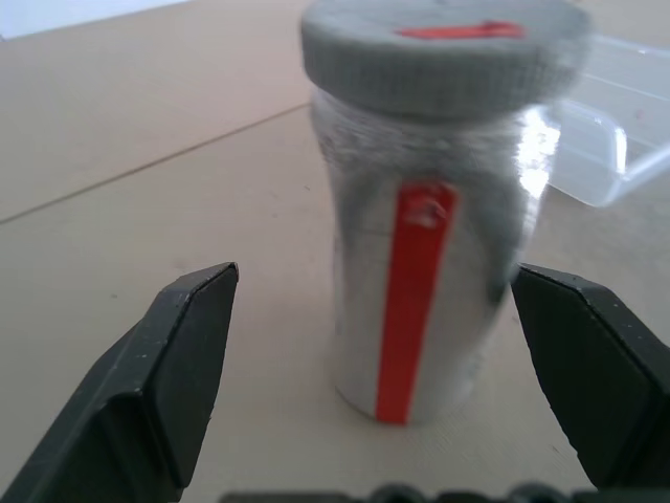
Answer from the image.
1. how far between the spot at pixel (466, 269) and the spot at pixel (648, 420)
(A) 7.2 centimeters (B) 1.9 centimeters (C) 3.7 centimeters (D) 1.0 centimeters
(C) 3.7 centimeters
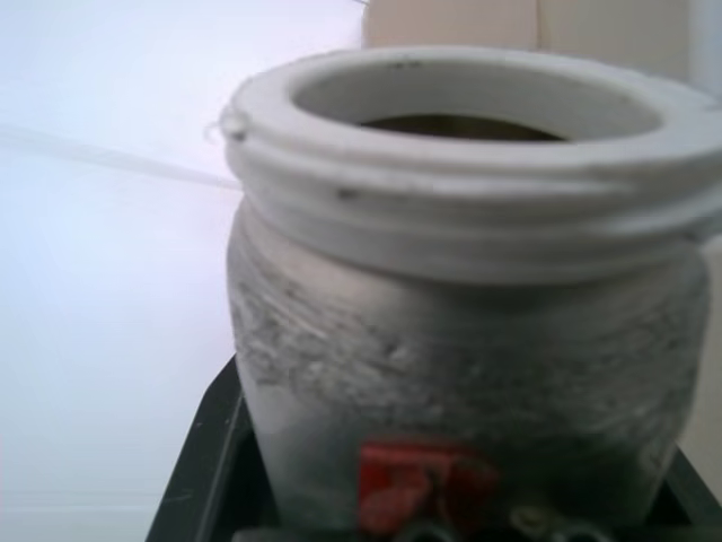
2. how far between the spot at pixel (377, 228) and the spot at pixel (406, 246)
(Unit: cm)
0.6 centimeters
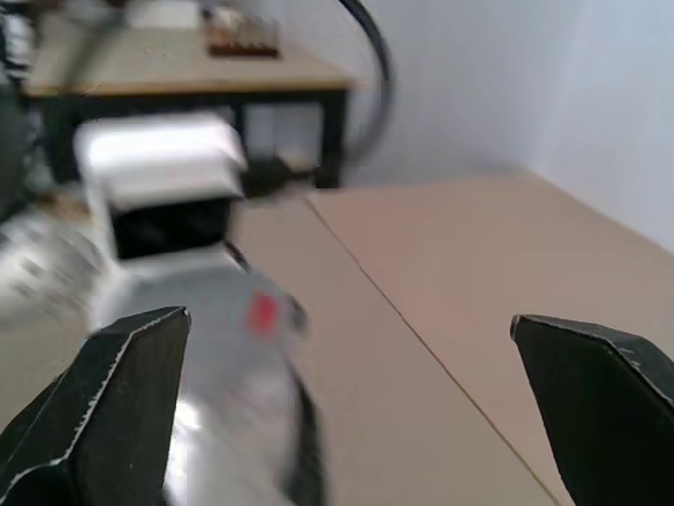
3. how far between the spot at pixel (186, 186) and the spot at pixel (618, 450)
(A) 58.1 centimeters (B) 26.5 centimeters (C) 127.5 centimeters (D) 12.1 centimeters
(D) 12.1 centimeters
